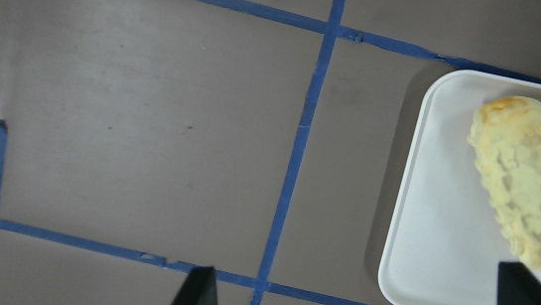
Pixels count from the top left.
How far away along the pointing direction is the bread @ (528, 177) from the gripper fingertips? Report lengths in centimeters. Around 19.4 cm to go.
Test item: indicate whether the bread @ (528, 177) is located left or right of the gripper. The answer is right.
